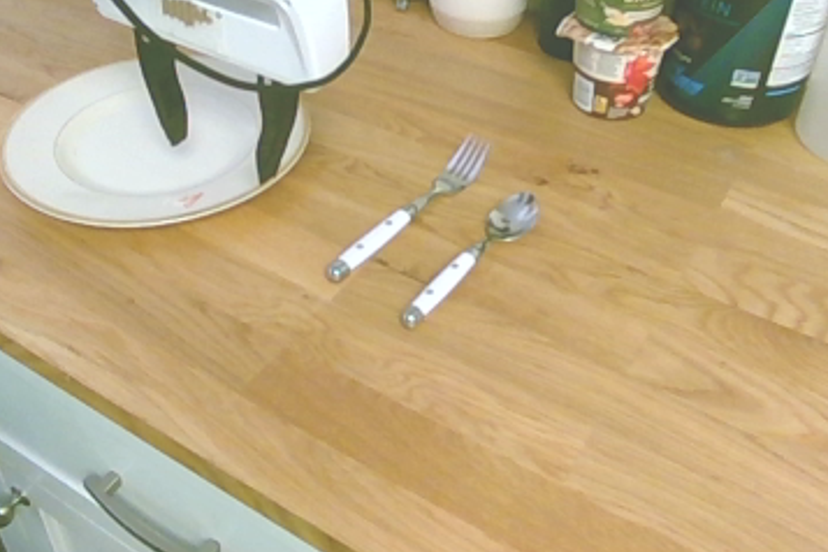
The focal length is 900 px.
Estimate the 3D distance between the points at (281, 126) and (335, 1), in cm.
10.9
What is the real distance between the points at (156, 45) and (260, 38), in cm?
10.8
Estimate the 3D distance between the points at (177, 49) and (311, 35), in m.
0.152
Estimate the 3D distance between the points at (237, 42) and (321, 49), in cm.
6.3
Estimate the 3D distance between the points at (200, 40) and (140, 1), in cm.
5.4
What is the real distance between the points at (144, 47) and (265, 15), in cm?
13.0
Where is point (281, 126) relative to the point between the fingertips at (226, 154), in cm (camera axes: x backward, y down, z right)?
5.2, -1.6, 4.6
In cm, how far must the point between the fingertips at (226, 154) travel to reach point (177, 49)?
8.4
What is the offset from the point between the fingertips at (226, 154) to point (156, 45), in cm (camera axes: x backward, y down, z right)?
4.0, -7.4, -4.3
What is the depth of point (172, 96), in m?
0.664
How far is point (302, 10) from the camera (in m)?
0.528
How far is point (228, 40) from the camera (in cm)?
58.3
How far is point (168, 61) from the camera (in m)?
0.646
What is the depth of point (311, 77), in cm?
55.8
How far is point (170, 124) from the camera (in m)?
0.676
